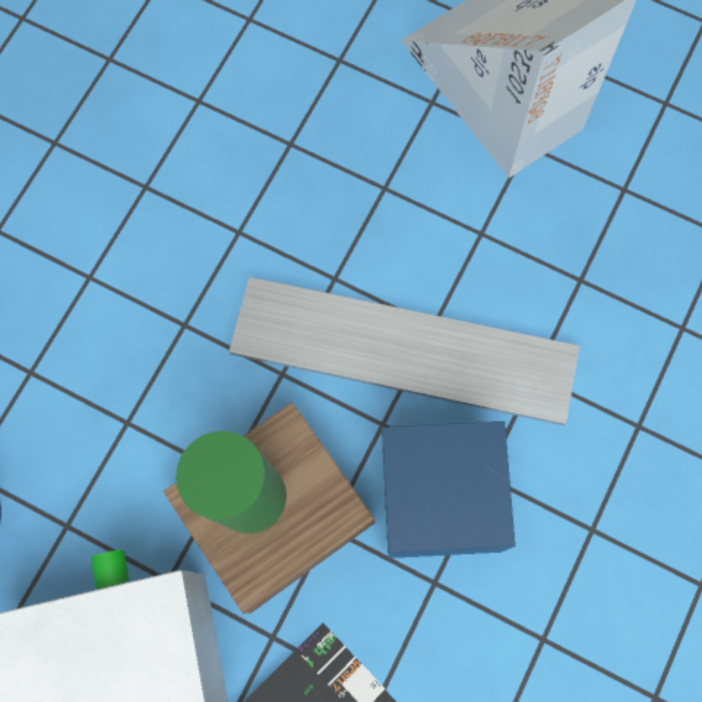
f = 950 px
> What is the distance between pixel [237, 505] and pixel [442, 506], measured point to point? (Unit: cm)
Approx. 8.1cm.
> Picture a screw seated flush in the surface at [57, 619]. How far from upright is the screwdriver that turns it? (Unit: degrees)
Approx. 0°.
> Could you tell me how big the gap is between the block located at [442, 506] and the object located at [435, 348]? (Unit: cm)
Approx. 1.3cm.
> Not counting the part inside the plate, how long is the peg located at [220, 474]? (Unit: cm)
Approx. 6.8cm.
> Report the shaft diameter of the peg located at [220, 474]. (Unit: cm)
Approx. 2.8cm.
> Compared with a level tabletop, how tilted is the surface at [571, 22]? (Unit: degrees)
Approx. 50°.
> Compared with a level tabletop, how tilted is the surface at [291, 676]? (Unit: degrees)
Approx. 8°.
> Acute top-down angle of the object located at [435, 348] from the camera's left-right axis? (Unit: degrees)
Approx. 13°.
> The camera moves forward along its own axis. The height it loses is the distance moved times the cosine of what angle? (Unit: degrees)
Approx. 15°.
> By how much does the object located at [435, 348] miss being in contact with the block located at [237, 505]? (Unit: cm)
Approx. 1.8cm.
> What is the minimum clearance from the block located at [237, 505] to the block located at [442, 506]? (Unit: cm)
Approx. 0.4cm.
